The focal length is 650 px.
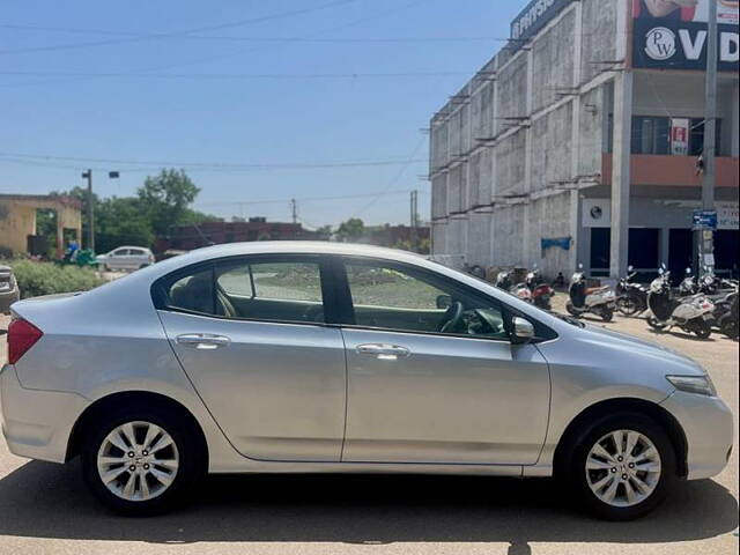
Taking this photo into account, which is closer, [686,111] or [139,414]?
[139,414]

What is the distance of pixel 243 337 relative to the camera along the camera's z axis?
388 centimetres

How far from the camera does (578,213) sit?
89.5ft

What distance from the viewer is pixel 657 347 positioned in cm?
427

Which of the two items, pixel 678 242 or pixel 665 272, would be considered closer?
pixel 665 272

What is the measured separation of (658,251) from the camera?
28688 millimetres

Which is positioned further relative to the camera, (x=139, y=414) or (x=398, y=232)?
(x=398, y=232)

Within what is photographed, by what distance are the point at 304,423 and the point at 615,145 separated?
76.6 ft

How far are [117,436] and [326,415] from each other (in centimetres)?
125

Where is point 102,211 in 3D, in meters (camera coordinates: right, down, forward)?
(-31.26, -7.77, 76.44)

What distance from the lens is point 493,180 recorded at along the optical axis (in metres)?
38.2

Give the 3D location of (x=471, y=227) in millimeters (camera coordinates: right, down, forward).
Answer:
(6744, -3353, 43625)

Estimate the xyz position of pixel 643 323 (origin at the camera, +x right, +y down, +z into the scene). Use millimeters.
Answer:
(5736, 958, 13727)

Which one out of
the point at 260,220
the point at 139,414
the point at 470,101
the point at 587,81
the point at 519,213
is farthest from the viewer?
the point at 260,220

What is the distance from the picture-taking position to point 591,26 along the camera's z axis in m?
23.2

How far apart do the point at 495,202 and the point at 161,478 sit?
3499cm

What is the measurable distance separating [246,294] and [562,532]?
2416 millimetres

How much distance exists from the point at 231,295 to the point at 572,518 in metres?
2.53

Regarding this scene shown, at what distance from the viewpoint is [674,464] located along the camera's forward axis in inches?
155

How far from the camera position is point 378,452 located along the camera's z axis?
388 centimetres

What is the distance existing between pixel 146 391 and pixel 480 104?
39.4m

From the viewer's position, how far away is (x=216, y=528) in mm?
3799

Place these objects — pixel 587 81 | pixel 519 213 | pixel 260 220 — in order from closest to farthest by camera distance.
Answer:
pixel 587 81 < pixel 519 213 < pixel 260 220
